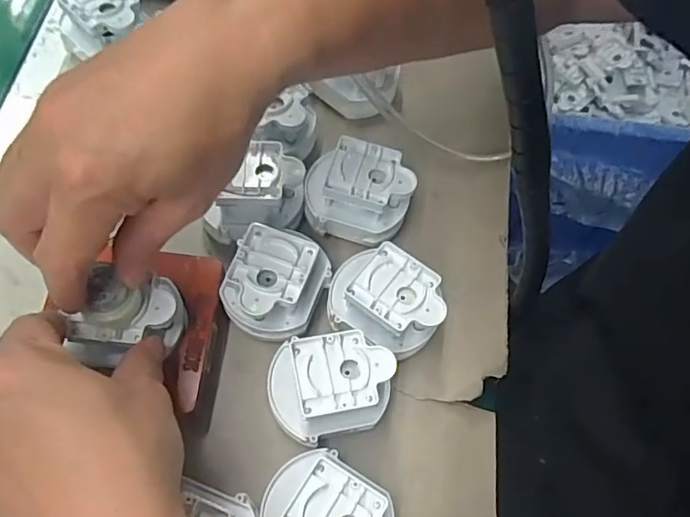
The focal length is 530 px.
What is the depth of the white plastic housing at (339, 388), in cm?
31.4
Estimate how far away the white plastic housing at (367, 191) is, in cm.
36.2
